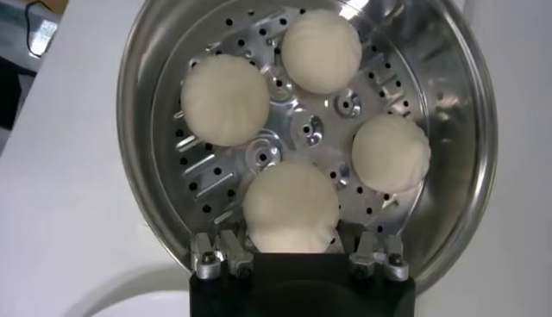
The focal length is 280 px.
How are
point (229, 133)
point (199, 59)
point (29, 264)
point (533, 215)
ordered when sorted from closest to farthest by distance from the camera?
1. point (229, 133)
2. point (199, 59)
3. point (29, 264)
4. point (533, 215)

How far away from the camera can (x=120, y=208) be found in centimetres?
36.1

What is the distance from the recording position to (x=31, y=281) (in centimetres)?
33.2

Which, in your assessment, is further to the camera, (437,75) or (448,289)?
(448,289)

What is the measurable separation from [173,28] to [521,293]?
26.14 inches

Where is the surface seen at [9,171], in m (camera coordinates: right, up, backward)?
(-0.324, -0.015, -0.337)

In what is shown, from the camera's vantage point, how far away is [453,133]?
27.4 cm

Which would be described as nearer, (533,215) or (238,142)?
(238,142)

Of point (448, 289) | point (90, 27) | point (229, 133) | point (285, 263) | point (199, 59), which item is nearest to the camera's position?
point (285, 263)

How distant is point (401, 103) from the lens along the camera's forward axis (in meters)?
0.306

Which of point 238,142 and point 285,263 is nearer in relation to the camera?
point 285,263

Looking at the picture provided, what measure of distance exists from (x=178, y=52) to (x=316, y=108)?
0.138 meters

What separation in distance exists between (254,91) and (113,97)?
248 millimetres

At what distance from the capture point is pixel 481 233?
48.5cm

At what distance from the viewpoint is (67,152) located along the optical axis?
0.353 m

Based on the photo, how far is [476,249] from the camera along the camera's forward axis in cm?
47.9

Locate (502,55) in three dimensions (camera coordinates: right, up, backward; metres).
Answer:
(0.396, 0.185, -0.497)

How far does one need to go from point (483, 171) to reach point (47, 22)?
3.788ft

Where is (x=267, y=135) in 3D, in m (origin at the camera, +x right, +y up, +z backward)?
(-0.011, 0.023, -0.268)

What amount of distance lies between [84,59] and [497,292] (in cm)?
73.2

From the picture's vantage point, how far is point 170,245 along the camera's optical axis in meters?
0.211

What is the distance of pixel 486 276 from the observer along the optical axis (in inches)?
18.80

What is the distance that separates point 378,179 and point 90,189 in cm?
34.4
